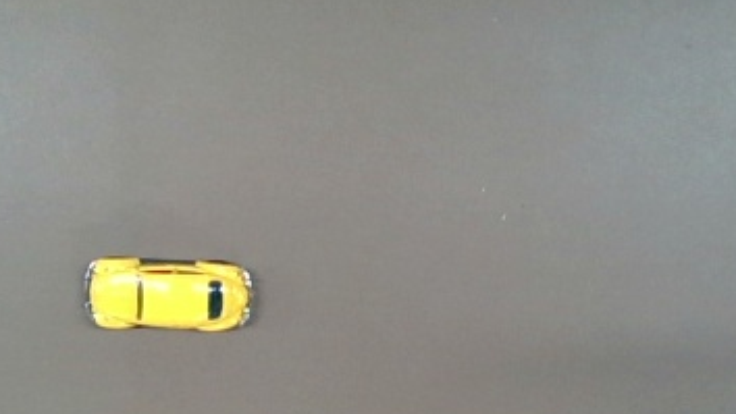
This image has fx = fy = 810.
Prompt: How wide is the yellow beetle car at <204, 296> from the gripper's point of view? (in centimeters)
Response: About 4.4 centimeters.

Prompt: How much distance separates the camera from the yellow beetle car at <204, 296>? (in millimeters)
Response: About 523 millimeters.

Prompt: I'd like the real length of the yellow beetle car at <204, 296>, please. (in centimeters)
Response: About 10.9 centimeters.

